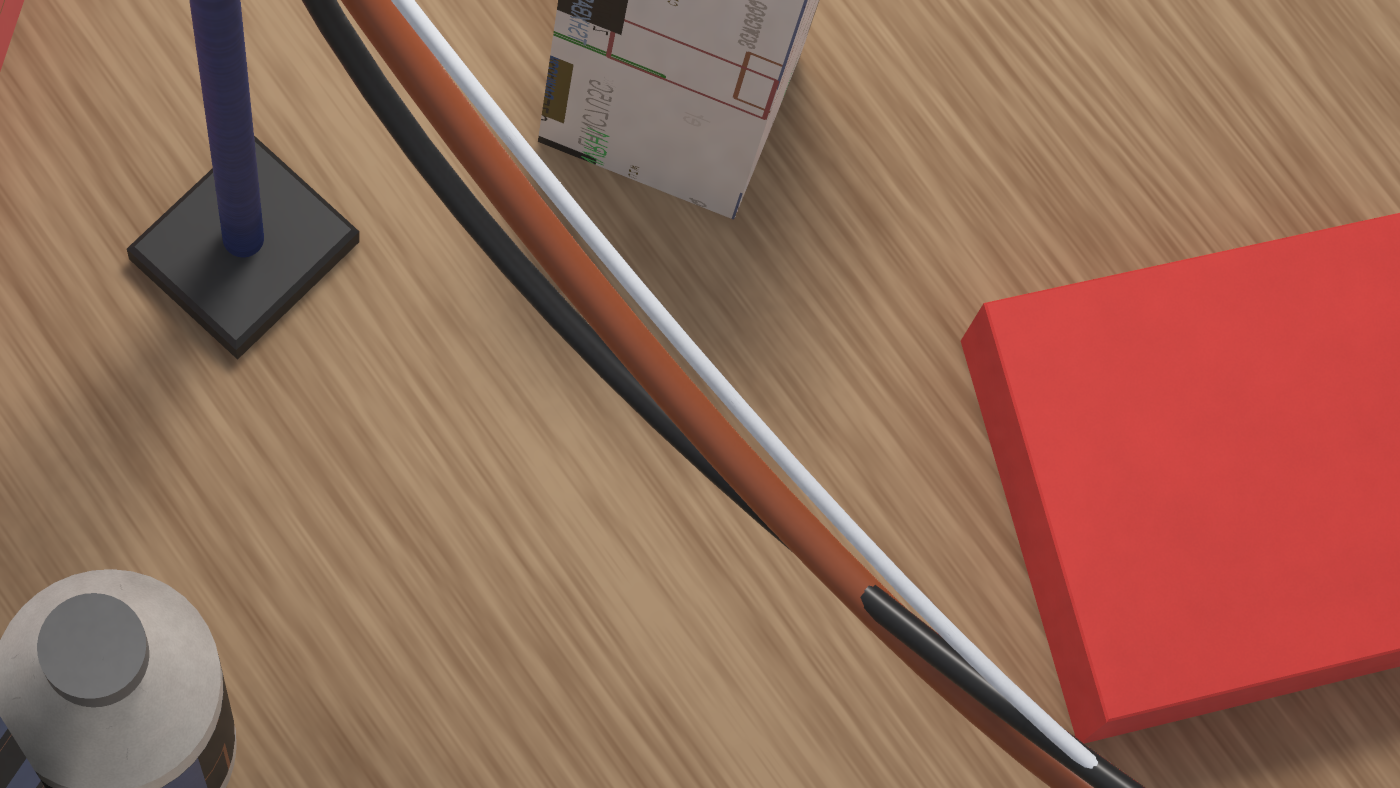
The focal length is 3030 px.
Q: Distance of the point at (x=222, y=659) relative to the bottle at (x=116, y=686)? Measure in cm.
A: roughly 16.6 cm
Q: Compute the depth of the point at (x=20, y=385) in camera coordinates. Measure in cm.
A: roughly 102.9 cm
Q: Tell me the distance between the point at (x=495, y=586) and the point at (x=822, y=8). Measure in cm.
A: roughly 24.5 cm
